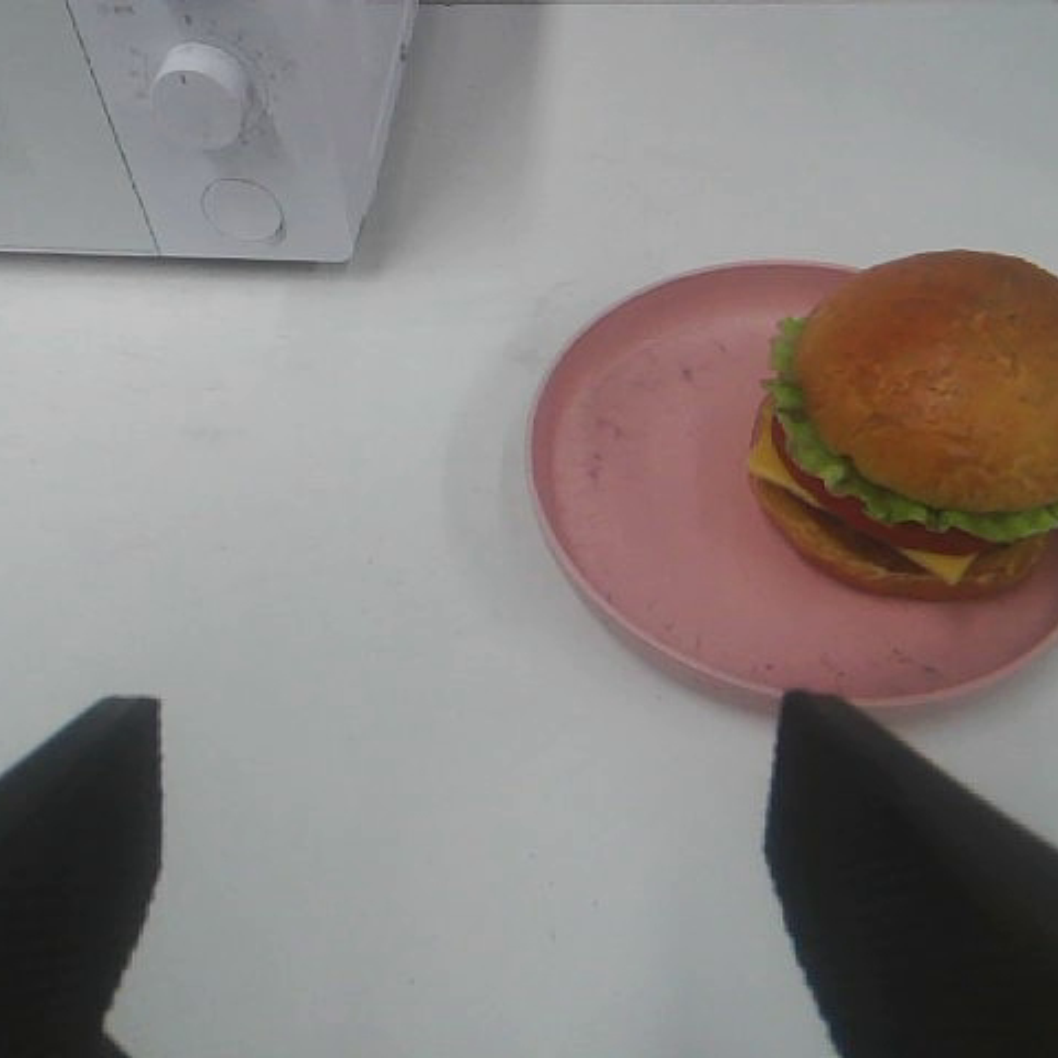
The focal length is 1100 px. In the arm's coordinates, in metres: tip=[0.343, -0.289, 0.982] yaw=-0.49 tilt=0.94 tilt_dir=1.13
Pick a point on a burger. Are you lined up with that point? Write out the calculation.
Burger: pixel (944, 417)
Spot straight below the gripper: (498, 1044)
Gap right in the image ≈ 0.143 m
Gap up in the image ≈ 0.163 m
Image right, in the arm's axes = (cos(yaw), sin(yaw)) = (cos(-0.49), sin(-0.49)) = (0.882, -0.471)
Image up, in the arm's axes = (-sin(yaw), cos(yaw)) = (0.471, 0.882)
Move = gap right · image right + gap up · image up = 0.143 · (0.882, -0.471) + 0.163 · (0.471, 0.882) = (0.203, 0.076) m
Goal = tip + move = (0.343, -0.289) + (0.203, 0.076) = (0.546, -0.213) m
Length of the move = √(0.203² + 0.076²) = 0.217 m
Lined up (within 0.02 m)? 0.217 ≥ 0.02, so no
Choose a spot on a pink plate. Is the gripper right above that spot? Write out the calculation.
Pink plate: pixel (660, 534)
Spot straight below the gripper: (498, 1044)
Gap right in the image ≈ 0.067 m
Gap up in the image ≈ 0.176 m
Image right, in the arm's axes = (cos(yaw), sin(yaw)) = (cos(-0.49), sin(-0.49)) = (0.882, -0.471)
Image up, in the arm's axes = (-sin(yaw), cos(yaw)) = (0.471, 0.882)
Move = gap right · image right + gap up · image up = 0.067 · (0.882, -0.471) + 0.176 · (0.471, 0.882) = (0.142, 0.124) m
Goal = tip + move = (0.343, -0.289) + (0.142, 0.124) = (0.485, -0.165) m
Length of the move = √(0.142² + 0.124²) = 0.189 m
Lined up (within 0.02 m)? 0.189 ≥ 0.02, so no
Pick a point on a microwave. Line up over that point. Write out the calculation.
Microwave: pixel (49, 126)
Spot straight below the gripper: (498, 1044)
Gap right in the image ≈ -0.182 m
Gap up in the image ≈ 0.345 m
Image right, in the arm's axes = (cos(yaw), sin(yaw)) = (cos(-0.49), sin(-0.49)) = (0.882, -0.471)
Image up, in the arm's axes = (-sin(yaw), cos(yaw)) = (0.471, 0.882)
Move = gap right · image right + gap up · image up = -0.182 · (0.882, -0.471) + 0.345 · (0.471, 0.882) = (0.002, 0.390) m
Goal = tip + move = (0.343, -0.289) + (0.002, 0.390) = (0.345, 0.101) m
Length of the move = √(0.002² + 0.390²) = 0.390 m
Lined up already (within 0.02 m)? 0.390 ≥ 0.02, so no
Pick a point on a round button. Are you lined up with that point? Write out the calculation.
Round button: pixel (243, 210)
Spot straight below the gripper: (498, 1044)
Gap right in the image ≈ -0.106 m
Gap up in the image ≈ 0.333 m
Image right, in the arm's axes = (cos(yaw), sin(yaw)) = (cos(-0.49), sin(-0.49)) = (0.882, -0.471)
Image up, in the arm's axes = (-sin(yaw), cos(yaw)) = (0.471, 0.882)
Move = gap right · image right + gap up · image up = -0.106 · (0.882, -0.471) + 0.333 · (0.471, 0.882) = (0.063, 0.344) m
Goal = tip + move = (0.343, -0.289) + (0.063, 0.344) = (0.406, 0.055) m
Length of the move = √(0.063² + 0.344²) = 0.350 m
Lined up (within 0.02 m)? 0.350 ≥ 0.02, so no
